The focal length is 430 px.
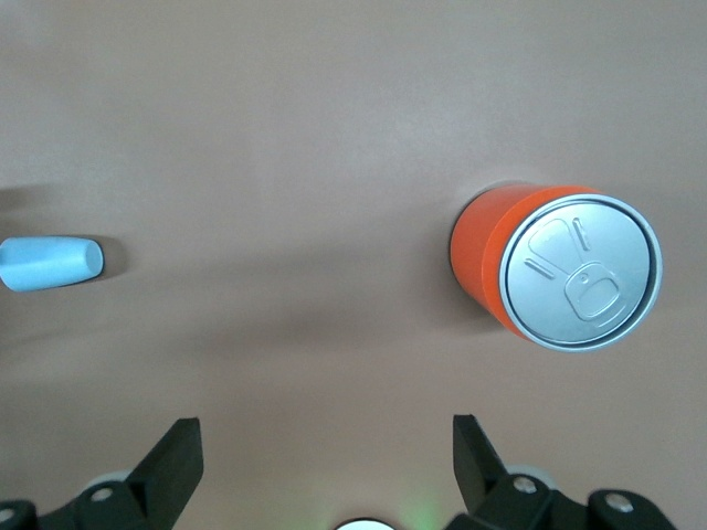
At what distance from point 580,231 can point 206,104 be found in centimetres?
50.5

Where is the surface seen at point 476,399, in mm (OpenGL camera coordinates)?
(192, -211, -680)

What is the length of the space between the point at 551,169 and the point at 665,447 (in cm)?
49.8

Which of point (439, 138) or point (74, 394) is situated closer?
point (439, 138)

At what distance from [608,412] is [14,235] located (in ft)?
3.147

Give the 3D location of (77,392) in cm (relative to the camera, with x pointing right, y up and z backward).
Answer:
(-45.2, -20.4, -68.7)

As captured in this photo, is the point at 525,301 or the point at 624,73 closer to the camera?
the point at 525,301

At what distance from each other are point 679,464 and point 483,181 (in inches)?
22.62

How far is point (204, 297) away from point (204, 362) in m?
0.107

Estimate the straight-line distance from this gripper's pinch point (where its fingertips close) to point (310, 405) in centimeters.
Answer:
55.1

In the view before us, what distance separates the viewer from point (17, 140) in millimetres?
608

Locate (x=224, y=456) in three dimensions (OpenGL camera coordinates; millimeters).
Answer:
(-219, -316, -707)

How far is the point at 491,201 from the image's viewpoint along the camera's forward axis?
53.3cm

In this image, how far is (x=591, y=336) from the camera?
0.448 m

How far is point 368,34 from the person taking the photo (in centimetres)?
57.5

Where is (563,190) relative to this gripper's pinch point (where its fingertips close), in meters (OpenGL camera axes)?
(0.224, 0.138, -0.272)

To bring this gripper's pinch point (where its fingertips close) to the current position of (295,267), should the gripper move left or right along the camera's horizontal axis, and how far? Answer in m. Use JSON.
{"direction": "left", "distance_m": 0.080}

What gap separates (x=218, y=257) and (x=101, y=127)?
245 millimetres

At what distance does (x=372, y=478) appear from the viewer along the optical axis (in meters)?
0.711

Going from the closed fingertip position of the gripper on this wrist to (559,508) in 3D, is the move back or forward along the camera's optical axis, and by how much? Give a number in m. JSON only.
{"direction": "back", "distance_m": 0.062}

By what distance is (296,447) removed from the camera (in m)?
0.701

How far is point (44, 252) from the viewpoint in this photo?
1.865 ft

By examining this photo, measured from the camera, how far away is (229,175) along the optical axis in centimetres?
61.5

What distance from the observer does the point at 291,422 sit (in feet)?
2.271

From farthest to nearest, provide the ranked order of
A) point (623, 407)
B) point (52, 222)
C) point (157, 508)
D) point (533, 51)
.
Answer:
1. point (623, 407)
2. point (52, 222)
3. point (533, 51)
4. point (157, 508)

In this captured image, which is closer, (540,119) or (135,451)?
(540,119)

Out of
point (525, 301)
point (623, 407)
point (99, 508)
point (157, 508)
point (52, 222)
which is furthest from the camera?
point (623, 407)
